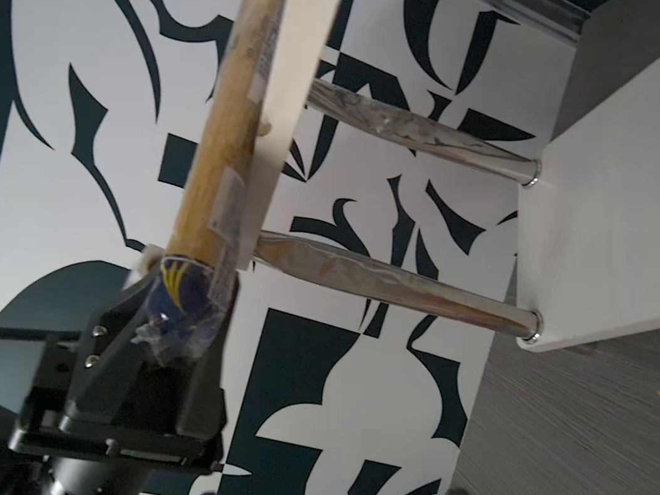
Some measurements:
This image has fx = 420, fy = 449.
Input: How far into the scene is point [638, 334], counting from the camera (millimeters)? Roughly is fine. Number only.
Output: 354
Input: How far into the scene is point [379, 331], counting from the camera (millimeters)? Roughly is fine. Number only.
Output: 591
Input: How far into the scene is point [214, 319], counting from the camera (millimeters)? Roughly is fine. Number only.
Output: 194
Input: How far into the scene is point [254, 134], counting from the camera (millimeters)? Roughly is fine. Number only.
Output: 204
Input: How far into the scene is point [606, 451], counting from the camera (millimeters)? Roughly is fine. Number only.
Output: 351
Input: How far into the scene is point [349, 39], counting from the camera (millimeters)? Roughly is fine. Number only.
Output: 554
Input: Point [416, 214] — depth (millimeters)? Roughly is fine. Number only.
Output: 589
